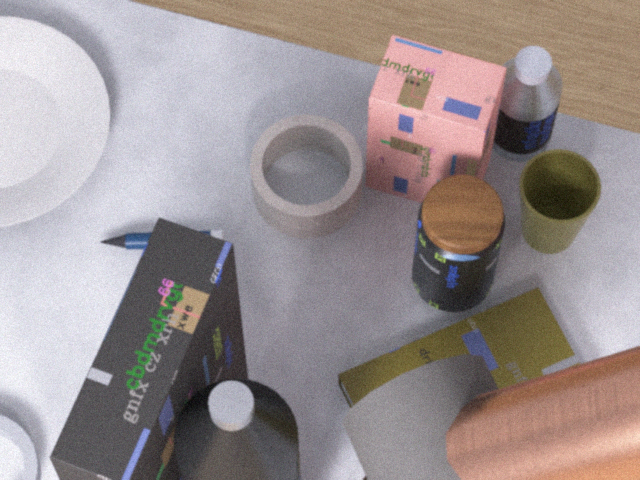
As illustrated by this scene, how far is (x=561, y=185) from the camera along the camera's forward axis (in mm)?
1638

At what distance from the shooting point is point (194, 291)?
133.0 centimetres

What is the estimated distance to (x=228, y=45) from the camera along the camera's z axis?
173.7 cm

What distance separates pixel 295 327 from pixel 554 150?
10.41 inches

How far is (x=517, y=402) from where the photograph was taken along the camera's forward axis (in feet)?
3.785

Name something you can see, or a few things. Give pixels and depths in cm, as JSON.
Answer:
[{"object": "cup", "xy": [556, 197], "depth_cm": 165.6}]

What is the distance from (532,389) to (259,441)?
0.234 metres

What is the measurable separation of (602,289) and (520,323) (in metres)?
0.087

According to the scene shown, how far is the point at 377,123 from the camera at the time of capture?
1.563 m

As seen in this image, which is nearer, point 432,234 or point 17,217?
point 432,234

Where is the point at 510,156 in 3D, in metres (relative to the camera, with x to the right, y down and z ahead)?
(0.167, -0.073, 1.684)

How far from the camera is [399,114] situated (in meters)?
1.536

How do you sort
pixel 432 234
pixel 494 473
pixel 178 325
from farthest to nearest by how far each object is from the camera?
pixel 432 234
pixel 178 325
pixel 494 473

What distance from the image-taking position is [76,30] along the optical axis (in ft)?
5.721

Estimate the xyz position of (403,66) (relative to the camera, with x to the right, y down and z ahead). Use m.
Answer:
(0.067, -0.139, 1.538)

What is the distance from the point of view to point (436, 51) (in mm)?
1543

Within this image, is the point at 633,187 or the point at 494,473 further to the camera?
the point at 633,187

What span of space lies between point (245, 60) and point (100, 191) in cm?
18.0
